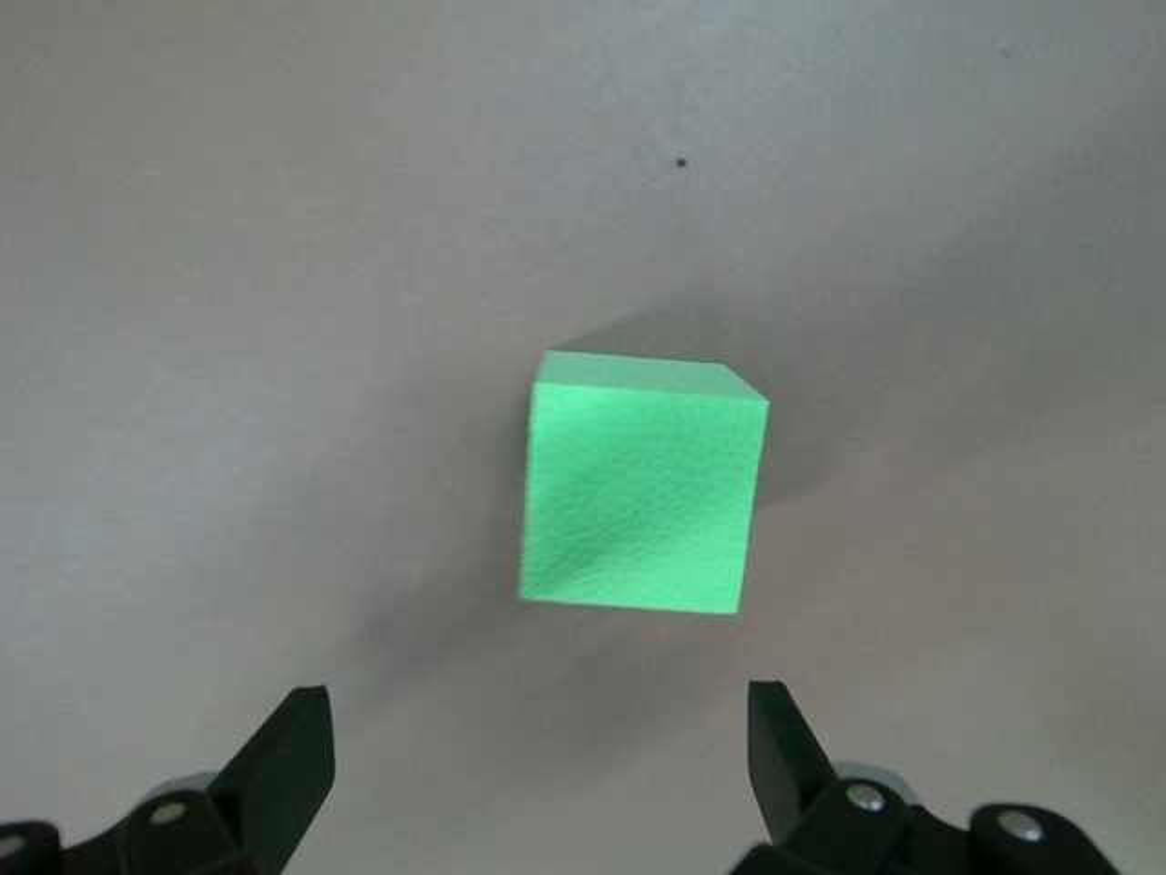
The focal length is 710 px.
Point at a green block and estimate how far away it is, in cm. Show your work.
Position in the image: (645, 445)
Edge pixels: (527, 474), (753, 492)
Apparent span = √((753 - 527)² + (492 - 474)²) = 227 px
True span ≈ 5.3 cm
Depth = focal length · true span / apparent span = 710 · 5.3 / 227 = 16.6 cm
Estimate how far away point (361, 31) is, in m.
0.213
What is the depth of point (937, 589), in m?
0.256
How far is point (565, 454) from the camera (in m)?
0.165
